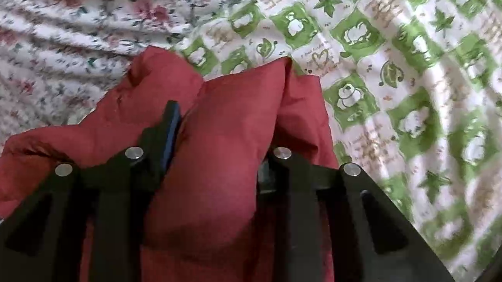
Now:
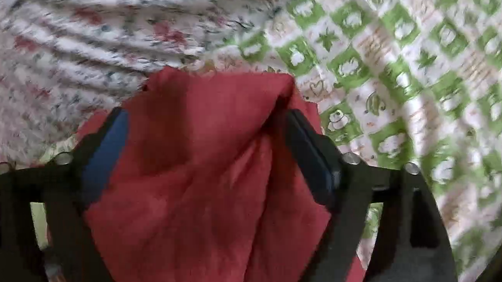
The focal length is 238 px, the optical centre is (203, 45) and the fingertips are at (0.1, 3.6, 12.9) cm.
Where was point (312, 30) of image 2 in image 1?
out of view
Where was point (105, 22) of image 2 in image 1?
[82, 3]
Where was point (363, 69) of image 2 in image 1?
[373, 34]
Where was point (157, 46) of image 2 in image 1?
[139, 26]
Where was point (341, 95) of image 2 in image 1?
[349, 66]
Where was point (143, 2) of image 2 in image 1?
out of view
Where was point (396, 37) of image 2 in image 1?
out of view
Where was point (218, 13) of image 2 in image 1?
out of view
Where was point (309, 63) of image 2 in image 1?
[309, 32]
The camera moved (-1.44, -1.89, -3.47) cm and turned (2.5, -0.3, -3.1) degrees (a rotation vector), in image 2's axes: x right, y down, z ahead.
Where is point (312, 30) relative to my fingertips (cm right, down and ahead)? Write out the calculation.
Same point in image 1: out of view, so can't triangulate
Depth ≈ 26.3 cm
Right of the camera ≈ 13.0 cm
Down from the camera ≈ -1.8 cm
From the fingertips = (right, down, depth) - fingertips = (13.0, -1.8, 26.3) - (0.1, 3.6, 12.9) = (12.9, -5.4, 13.4) cm
Would closing now pinch that exact spot? no
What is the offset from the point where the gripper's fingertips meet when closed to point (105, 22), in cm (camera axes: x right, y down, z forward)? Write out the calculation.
Same point in image 1: (82, 3)
Lens distortion: too large to triangulate
Depth ≈ 31.8 cm
Right of the camera ≈ -14.1 cm
Down from the camera ≈ -3.3 cm
From the fingertips = (right, down, depth) - fingertips = (-14.1, -3.3, 31.8) - (0.1, 3.6, 12.9) = (-14.2, -6.9, 18.9) cm
Would closing now pinch that exact spot? no
